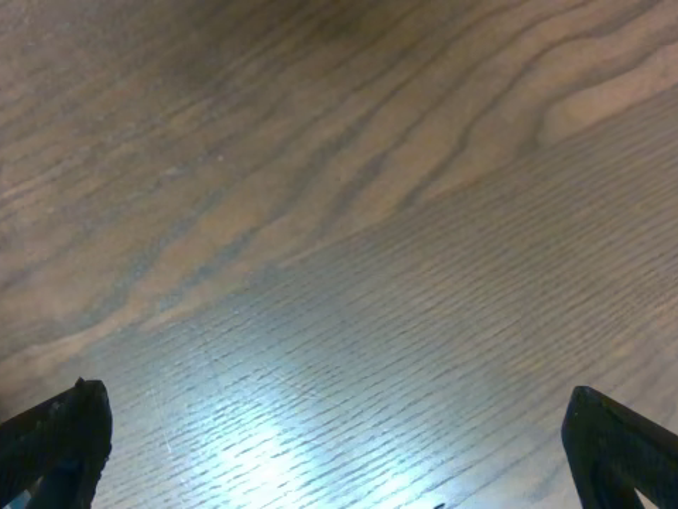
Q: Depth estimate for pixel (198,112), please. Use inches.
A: 8.6
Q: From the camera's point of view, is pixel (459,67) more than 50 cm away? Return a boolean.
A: false
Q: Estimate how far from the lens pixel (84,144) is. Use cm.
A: 21.7
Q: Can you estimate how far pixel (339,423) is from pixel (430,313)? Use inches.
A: 3.0
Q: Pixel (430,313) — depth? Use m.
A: 0.238
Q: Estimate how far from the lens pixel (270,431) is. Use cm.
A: 24.0
